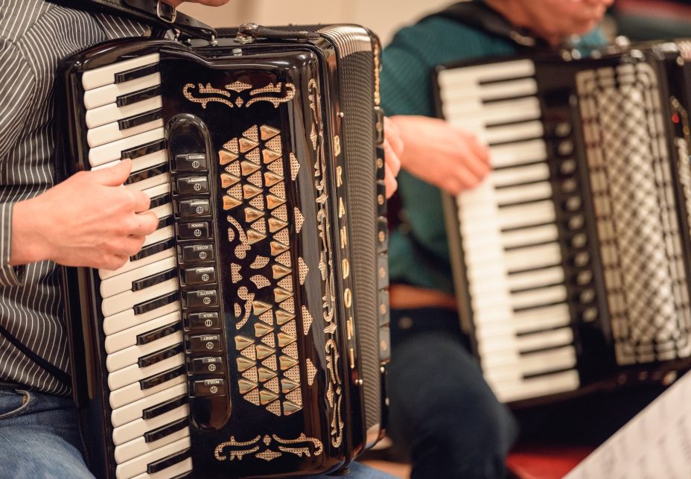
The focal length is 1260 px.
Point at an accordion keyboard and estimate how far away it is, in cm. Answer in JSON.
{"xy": [513, 235], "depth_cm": 188.4}
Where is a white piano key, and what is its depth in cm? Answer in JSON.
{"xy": [486, 73], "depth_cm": 186.1}
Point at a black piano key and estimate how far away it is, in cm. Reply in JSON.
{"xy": [153, 249], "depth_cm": 142.0}
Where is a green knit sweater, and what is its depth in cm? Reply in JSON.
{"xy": [417, 99], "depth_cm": 191.6}
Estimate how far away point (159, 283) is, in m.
1.426
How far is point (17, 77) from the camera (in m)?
1.346
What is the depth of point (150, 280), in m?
1.420
